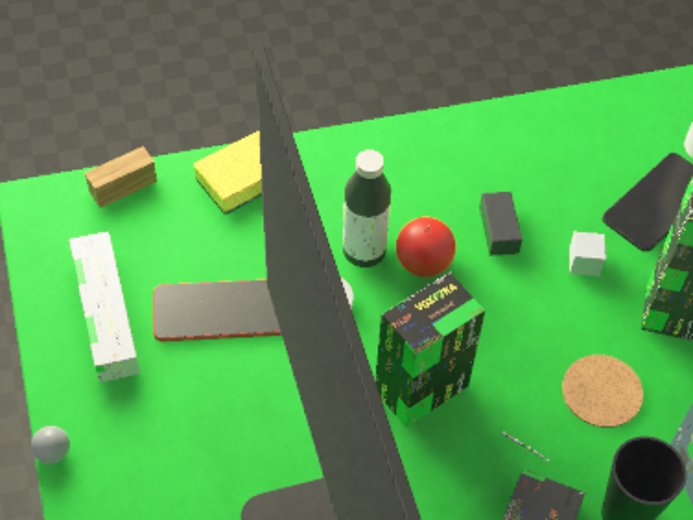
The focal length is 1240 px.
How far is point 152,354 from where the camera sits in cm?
142.6

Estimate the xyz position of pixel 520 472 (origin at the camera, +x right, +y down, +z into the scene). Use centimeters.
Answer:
(19.1, 23.4, 135.2)

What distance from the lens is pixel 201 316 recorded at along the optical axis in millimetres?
1448

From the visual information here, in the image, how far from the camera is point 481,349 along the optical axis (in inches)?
56.72

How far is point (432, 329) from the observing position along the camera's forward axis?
1.26m

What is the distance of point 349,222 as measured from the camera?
1.44 m

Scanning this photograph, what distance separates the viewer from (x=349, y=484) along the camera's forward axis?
1039 millimetres

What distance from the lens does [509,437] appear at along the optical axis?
1373 mm

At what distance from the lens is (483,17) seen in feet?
9.52

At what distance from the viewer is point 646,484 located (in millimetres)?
1309
